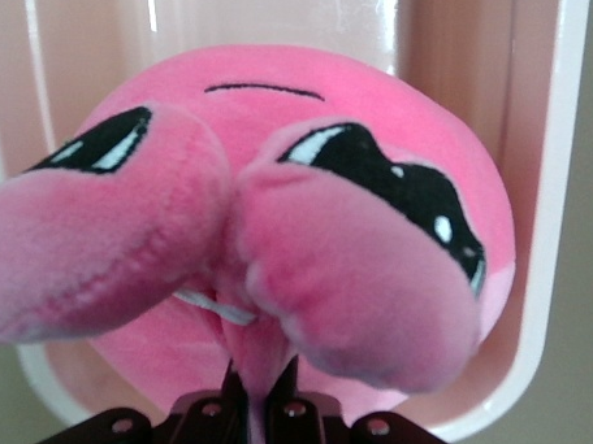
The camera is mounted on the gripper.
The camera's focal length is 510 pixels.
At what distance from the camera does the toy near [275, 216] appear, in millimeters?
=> 101 mm
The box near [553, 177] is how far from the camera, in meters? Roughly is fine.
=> 0.20 m
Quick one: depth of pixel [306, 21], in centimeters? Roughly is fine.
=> 31 cm
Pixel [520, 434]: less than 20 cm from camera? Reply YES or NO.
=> NO
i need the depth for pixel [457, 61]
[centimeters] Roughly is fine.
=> 27 cm
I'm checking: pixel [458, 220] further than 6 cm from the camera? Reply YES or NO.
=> YES
